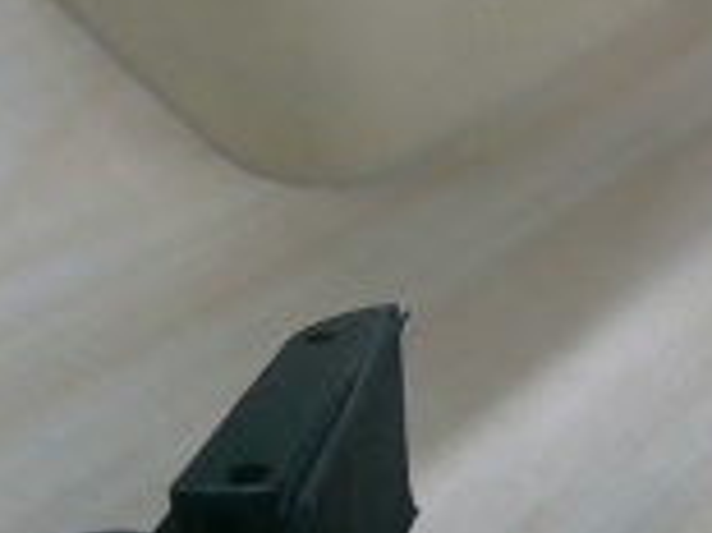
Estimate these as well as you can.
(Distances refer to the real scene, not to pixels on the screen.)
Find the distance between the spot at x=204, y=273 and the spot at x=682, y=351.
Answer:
approximately 8.5 centimeters
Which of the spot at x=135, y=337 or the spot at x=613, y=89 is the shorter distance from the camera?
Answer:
the spot at x=135, y=337
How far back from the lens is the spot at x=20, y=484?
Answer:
approximately 16.4 centimeters
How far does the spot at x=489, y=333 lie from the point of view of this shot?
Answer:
approximately 17.6 centimeters
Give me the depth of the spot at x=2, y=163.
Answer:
approximately 20.1 centimeters
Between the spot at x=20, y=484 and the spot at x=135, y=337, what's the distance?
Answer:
approximately 2.9 centimeters
